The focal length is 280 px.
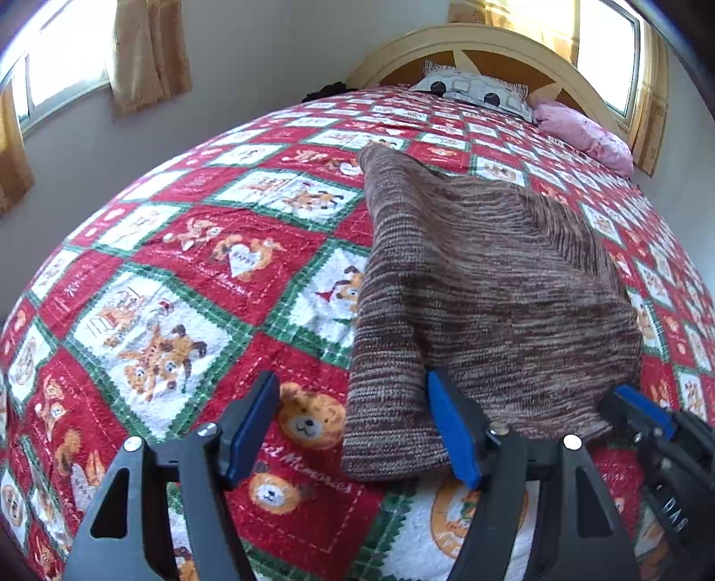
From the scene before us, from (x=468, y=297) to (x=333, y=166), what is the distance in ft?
0.811

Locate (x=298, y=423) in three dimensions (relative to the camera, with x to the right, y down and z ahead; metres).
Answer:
(-0.023, 0.053, 0.114)

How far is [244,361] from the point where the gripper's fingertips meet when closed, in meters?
0.054

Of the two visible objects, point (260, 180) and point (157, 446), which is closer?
point (157, 446)

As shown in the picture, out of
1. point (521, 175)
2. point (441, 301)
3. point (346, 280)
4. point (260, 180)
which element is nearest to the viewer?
point (441, 301)

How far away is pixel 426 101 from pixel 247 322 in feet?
3.503

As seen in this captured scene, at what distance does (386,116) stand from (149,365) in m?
0.659

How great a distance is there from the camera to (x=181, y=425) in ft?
0.349

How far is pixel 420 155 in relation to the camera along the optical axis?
334 millimetres

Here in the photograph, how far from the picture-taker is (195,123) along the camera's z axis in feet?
3.202

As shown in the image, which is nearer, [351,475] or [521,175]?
[351,475]

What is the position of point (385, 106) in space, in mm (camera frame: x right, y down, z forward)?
(104, -566, 625)

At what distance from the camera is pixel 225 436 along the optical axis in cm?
6.9

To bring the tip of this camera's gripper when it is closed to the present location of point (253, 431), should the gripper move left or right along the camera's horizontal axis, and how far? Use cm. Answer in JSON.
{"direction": "left", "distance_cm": 3.1}

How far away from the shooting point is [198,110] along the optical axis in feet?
3.093

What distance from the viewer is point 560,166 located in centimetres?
44.5

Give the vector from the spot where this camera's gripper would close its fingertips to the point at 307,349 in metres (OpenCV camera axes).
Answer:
(-0.021, -0.012, 0.008)

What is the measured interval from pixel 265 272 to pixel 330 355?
0.244 ft

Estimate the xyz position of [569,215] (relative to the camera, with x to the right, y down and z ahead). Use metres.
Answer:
(0.201, -0.081, 0.178)

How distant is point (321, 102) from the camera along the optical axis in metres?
0.680

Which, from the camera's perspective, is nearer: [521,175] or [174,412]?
[174,412]

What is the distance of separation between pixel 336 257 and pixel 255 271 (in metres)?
0.056

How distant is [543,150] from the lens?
51.9 centimetres

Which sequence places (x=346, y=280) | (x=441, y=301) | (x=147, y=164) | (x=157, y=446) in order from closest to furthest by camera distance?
1. (x=157, y=446)
2. (x=441, y=301)
3. (x=346, y=280)
4. (x=147, y=164)

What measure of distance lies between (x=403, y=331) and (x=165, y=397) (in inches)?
4.92

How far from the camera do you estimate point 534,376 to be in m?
0.108

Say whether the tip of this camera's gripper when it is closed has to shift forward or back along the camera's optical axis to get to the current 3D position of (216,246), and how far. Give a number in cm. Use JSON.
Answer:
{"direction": "forward", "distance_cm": 5.9}
